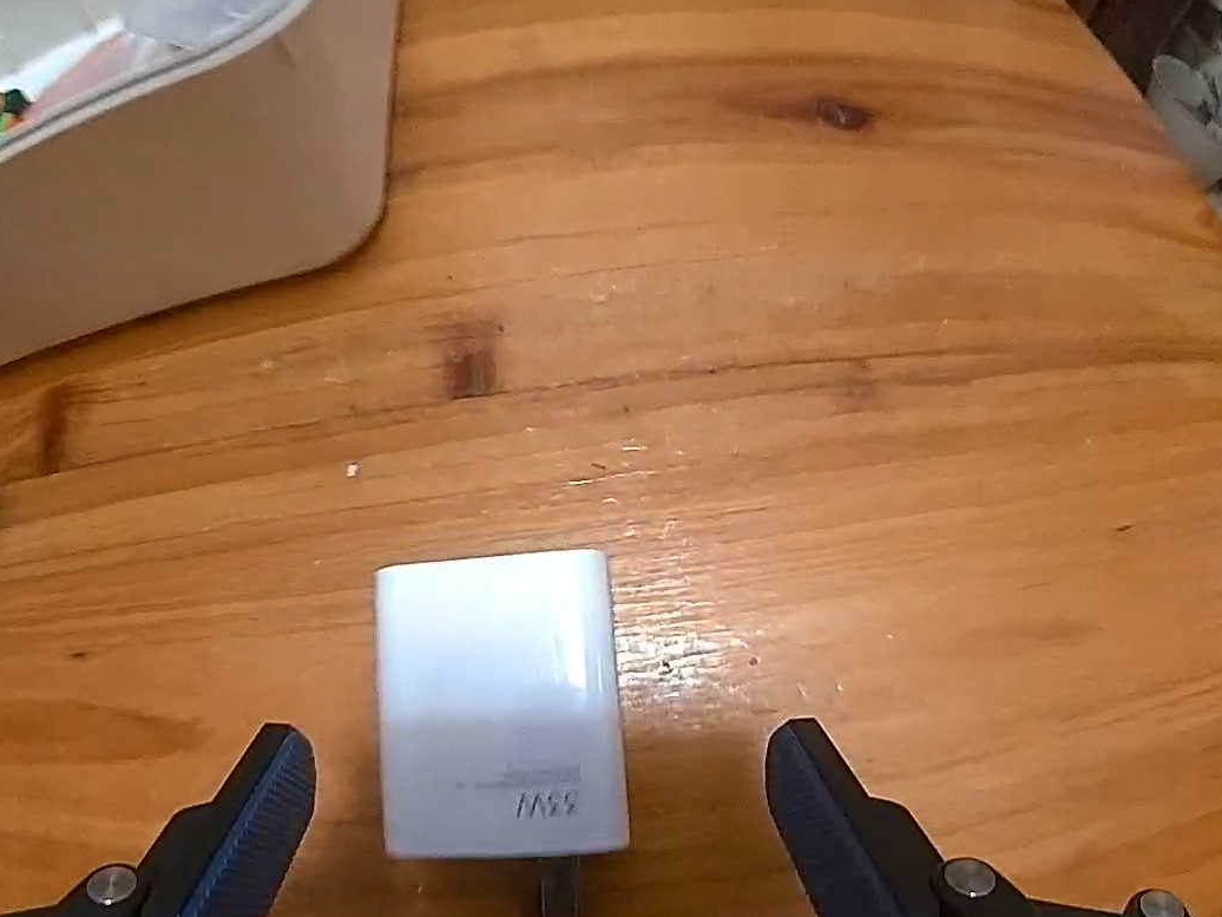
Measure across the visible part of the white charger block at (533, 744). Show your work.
Physical size ≈ 4.3 cm
Endpoints: (379, 753), (623, 740)
Size in the image = √((623 − 379)² + (753 − 740)²) = 244 px
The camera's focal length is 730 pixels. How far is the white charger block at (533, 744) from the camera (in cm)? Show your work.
Depth = focal length × physical size / size in the image = 730 × 4.3 / 244 = 12.9 cm
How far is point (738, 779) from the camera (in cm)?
13.7
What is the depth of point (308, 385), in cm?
17.3
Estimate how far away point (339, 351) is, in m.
0.175
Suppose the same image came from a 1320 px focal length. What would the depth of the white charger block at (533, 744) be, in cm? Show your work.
Depth = focal length × physical size / size in the image = 1320 × 4.3 / 244 = 23.3 cm
